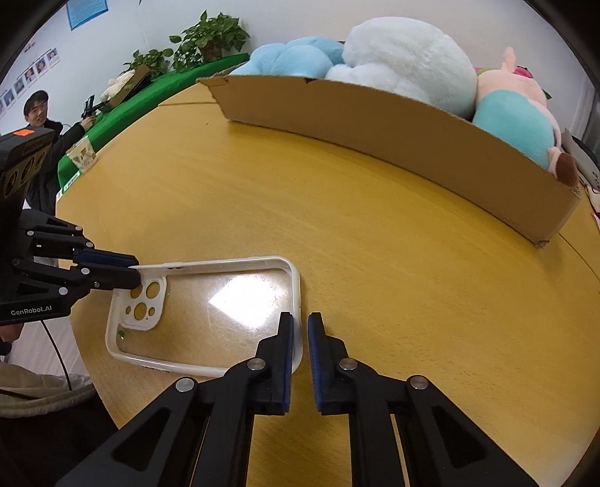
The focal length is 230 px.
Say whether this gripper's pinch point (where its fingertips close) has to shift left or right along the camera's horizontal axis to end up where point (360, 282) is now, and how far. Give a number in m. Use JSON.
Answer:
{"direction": "right", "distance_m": 0.039}

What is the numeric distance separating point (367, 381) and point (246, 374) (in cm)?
4.2

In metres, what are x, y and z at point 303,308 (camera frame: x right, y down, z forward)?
(0.004, 0.030, 0.137)

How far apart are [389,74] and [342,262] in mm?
165

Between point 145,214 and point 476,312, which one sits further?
point 145,214

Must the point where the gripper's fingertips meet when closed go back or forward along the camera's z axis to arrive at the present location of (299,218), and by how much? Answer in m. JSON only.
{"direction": "forward", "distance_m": 0.044}

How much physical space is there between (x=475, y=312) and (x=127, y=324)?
0.845ft

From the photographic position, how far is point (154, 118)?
0.408 metres

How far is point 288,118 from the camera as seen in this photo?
21.8 cm

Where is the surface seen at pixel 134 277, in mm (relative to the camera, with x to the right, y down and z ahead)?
(-130, 15, 151)

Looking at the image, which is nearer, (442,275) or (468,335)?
(468,335)

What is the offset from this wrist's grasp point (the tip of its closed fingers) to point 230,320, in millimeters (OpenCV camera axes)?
(-43, 3, 9)

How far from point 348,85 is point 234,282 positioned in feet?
0.577

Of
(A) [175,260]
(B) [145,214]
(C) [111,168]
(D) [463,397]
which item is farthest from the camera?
(C) [111,168]

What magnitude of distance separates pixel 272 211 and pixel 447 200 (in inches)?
6.08

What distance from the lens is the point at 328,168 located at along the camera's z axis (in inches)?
7.95

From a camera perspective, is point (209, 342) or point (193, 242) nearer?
point (209, 342)

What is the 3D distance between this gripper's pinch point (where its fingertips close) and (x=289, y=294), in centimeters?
2.0

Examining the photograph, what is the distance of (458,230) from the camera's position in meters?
0.151

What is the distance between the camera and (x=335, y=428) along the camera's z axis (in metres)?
0.097

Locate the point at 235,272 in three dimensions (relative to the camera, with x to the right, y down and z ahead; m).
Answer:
(-0.043, 0.010, 0.156)

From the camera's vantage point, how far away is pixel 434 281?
13.4cm

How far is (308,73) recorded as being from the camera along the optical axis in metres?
0.190

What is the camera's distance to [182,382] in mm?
63

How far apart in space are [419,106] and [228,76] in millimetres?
202

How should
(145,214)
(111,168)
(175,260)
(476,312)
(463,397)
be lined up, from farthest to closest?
(111,168), (145,214), (175,260), (476,312), (463,397)

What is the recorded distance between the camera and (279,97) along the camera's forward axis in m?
0.193
